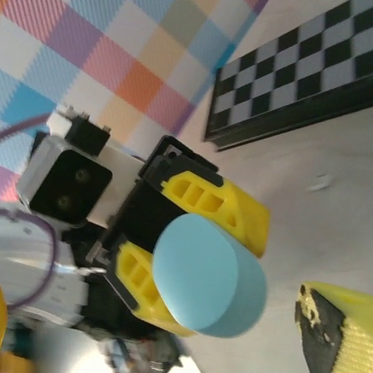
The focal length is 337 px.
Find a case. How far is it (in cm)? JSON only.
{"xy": [212, 275], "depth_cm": 13.1}
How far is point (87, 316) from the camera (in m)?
0.479
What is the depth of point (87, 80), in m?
0.708
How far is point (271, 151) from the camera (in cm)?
53.7
